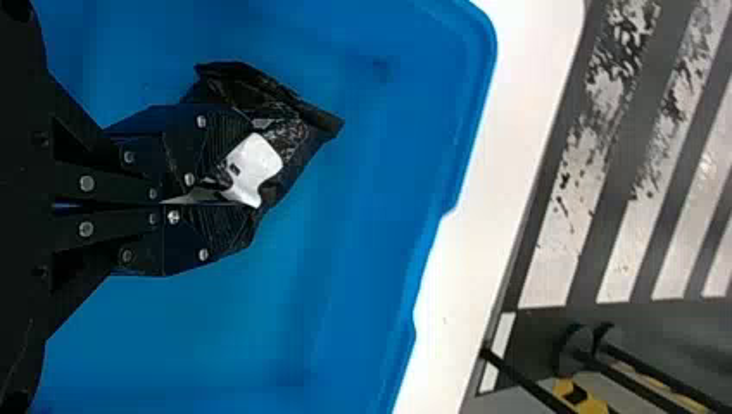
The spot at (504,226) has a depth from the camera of 0.39 m.
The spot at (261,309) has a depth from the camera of 0.27 m.
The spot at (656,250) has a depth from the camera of 2.39 m.
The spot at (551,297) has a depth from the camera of 1.90 m.
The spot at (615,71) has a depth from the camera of 1.70 m.
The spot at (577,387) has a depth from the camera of 2.09 m.
